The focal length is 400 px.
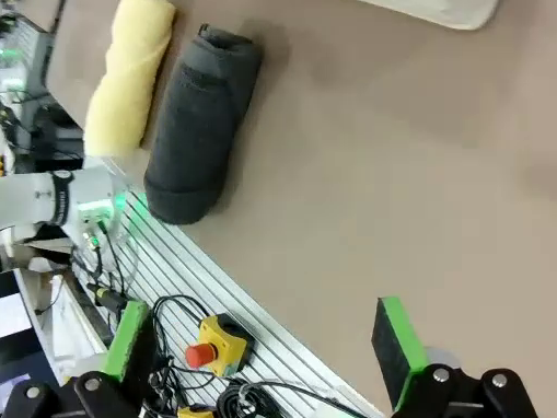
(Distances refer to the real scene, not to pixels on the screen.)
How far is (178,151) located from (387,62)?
0.683 ft

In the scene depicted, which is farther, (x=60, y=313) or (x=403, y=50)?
(x=60, y=313)

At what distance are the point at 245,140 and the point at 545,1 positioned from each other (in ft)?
1.006

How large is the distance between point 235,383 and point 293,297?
35.9 cm

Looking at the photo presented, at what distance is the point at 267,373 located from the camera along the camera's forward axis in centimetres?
61.4

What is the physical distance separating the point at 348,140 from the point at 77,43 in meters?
0.652

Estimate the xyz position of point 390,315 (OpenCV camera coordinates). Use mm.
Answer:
(36, 35, 123)

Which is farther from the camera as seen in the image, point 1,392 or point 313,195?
point 1,392

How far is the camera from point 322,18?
336 millimetres

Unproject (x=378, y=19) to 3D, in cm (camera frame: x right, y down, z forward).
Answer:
(8.4, -15.8, 30.1)

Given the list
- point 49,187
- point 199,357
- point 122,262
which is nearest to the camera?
point 199,357

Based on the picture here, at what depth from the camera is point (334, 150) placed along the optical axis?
33.9cm

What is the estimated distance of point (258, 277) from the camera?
406mm

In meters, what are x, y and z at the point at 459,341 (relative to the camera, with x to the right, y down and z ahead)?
(0.141, 0.103, 0.278)

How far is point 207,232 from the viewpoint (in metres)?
0.453

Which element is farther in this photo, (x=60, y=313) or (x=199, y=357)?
(x=60, y=313)

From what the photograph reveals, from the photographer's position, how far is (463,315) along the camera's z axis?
27.5 cm

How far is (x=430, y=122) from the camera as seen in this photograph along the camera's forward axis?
283 mm

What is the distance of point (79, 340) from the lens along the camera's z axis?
102.5 centimetres

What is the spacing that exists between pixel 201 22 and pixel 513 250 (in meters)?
0.410

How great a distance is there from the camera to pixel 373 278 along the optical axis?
1.060 ft

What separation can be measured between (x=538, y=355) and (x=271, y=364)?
1.457ft

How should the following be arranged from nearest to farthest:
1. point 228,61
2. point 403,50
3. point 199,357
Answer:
point 403,50 < point 228,61 < point 199,357
